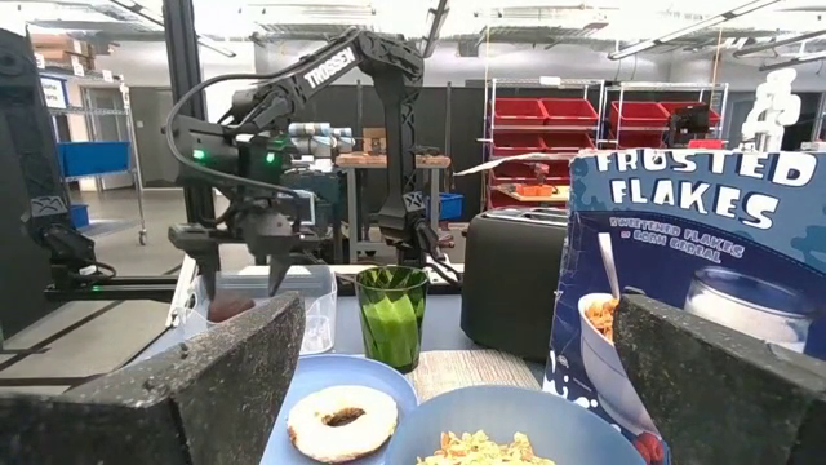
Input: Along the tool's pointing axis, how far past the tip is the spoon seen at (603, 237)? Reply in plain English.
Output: Roughly 214 mm.
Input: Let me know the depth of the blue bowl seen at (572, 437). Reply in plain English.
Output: Somewhere near 328 mm.
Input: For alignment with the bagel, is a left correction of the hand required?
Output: yes
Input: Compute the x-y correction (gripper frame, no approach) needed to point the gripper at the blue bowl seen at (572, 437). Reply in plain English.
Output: You'd move 114 mm right and 209 mm down.
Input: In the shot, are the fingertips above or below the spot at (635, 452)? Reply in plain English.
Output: The fingertips appear above the spot at (635, 452) in the shot.
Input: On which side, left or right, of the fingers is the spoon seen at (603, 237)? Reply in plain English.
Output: Pretty sure it's right.
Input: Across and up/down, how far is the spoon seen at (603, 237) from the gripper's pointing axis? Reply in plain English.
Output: It's 139 mm right and 62 mm down in the gripper's frame.
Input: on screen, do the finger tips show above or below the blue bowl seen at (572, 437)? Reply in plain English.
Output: The finger tips appear above the blue bowl seen at (572, 437) in the photo.
